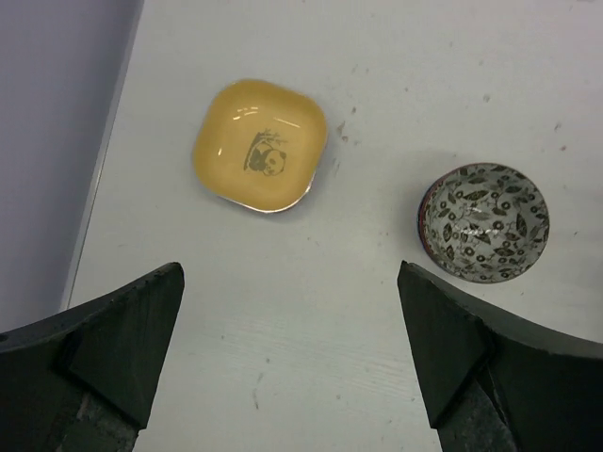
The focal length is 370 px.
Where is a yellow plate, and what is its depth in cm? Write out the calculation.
Position in the image: (260, 143)
Opposite edges: (239, 203), (280, 88)
Size in the image = sqrt((280 - 239)^2 + (203 - 88)^2) = 122 px
Actual size ≈ 14.1 cm
Depth = focal length * actual size / size in the image = 370 * 14.1 / 122 = 42.8 cm
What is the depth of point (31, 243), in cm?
44.1
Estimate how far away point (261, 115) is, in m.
0.445
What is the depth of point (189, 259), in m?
0.458
